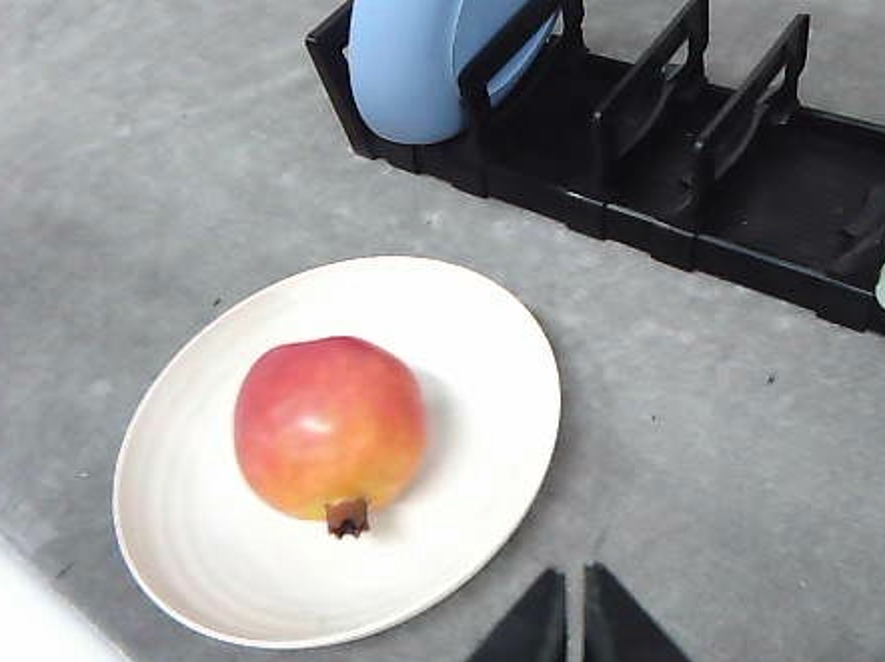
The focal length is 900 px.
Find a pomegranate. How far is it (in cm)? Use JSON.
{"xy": [327, 427], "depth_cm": 34.2}
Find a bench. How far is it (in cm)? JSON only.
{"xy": [755, 485], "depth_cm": 38.1}
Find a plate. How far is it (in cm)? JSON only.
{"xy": [483, 355], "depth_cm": 43.2}
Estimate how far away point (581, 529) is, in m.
0.38
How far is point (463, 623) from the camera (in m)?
0.37
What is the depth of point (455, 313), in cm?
44.2
